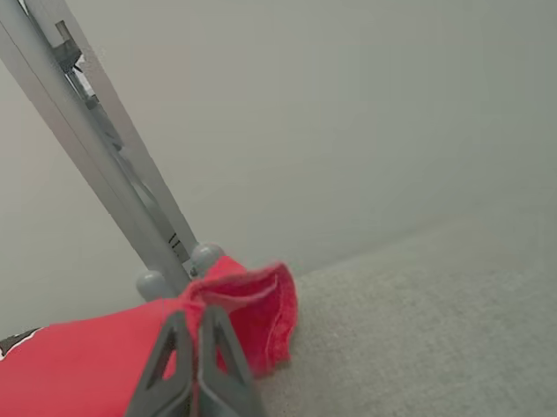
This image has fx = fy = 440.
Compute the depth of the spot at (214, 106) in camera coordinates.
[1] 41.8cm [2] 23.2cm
1

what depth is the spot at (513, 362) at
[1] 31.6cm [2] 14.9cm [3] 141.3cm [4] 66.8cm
2

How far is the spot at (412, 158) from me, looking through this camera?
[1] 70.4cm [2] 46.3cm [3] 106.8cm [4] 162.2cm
2

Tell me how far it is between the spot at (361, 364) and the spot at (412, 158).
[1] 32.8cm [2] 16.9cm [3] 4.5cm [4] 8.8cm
1

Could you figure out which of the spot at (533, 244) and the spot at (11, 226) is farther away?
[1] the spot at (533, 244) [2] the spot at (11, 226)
2

